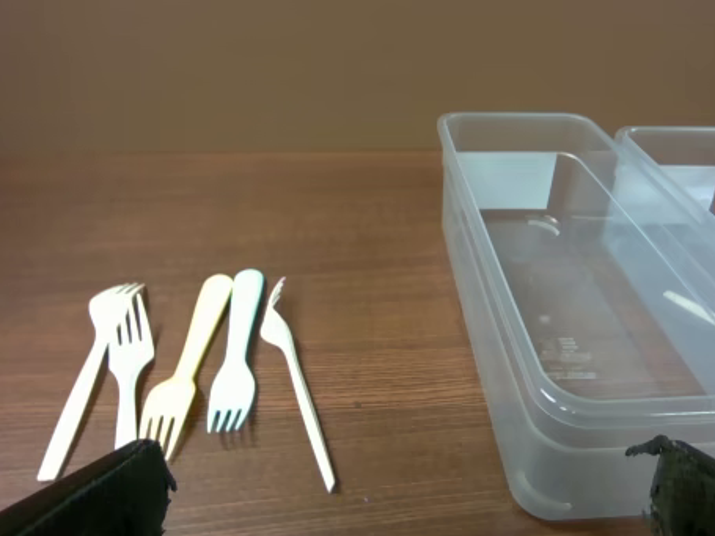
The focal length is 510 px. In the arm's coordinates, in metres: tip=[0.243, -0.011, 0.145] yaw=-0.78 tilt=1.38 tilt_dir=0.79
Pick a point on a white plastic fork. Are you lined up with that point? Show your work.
White plastic fork: at (231, 393)
Spot straight below the gripper: below the picture
Error right in the picture ≈ -0.101 m
Error up in the picture ≈ 0.143 m
Picture right, in the arm's axes = (cos(yaw), sin(yaw)) = (cos(-0.78), sin(-0.78)) = (0.711, -0.703)
Picture up, in the arm's axes = (-sin(yaw), cos(yaw)) = (0.703, 0.711)
Move = error right × picture right + error up × picture up = -0.101 × (0.711, -0.703) + 0.143 × (0.703, 0.711) = (0.029, 0.173) m
Goal = tip + move = (0.243, -0.011) + (0.029, 0.173) = (0.272, 0.162) m
Length of the move = √(0.029² + 0.173²) = 0.175 m
Lined up (within 0.02 m)? 0.175 ≥ 0.02, so no
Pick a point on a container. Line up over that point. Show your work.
Container: at (643, 340)
Spot straight below the gripper: below the picture
Error right in the picture ≈ 0.168 m
Error up in the picture ≈ 0.207 m
Picture right, in the arm's axes = (cos(yaw), sin(yaw)) = (cos(-0.78), sin(-0.78)) = (0.711, -0.703)
Picture up, in the arm's axes = (-sin(yaw), cos(yaw)) = (0.703, 0.711)
Move = error right × picture right + error up × picture up = 0.168 × (0.711, -0.703) + 0.207 × (0.703, 0.711) = (0.265, 0.029) m
Goal = tip + move = (0.243, -0.011) + (0.265, 0.029) = (0.508, 0.018) m
Length of the move = √(0.265² + 0.029²) = 0.267 m
Lined up before the move (within 0.02 m)? 0.267 ≥ 0.02, so no
